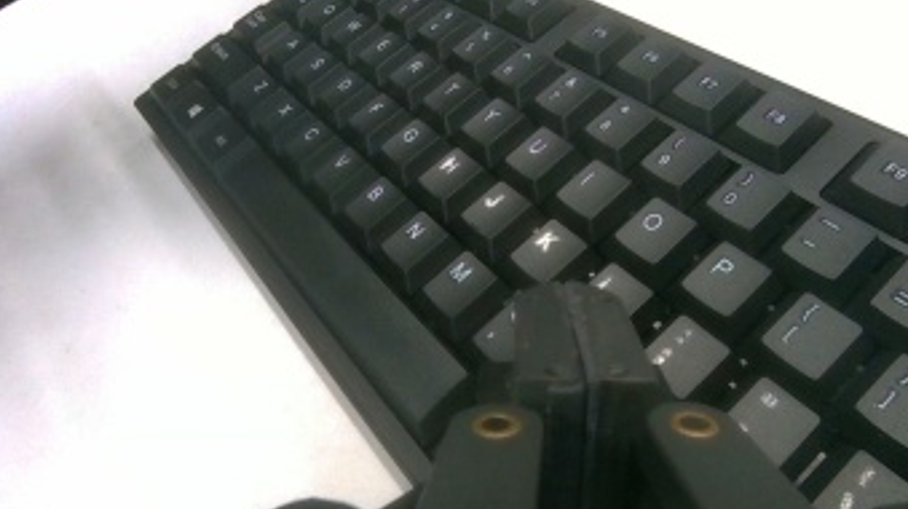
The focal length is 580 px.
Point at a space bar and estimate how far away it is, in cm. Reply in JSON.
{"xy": [413, 373], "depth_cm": 12.5}
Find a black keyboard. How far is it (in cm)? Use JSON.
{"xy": [451, 140], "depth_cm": 16.5}
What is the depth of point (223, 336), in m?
0.165
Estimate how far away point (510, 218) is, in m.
0.140
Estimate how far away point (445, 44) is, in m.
0.183
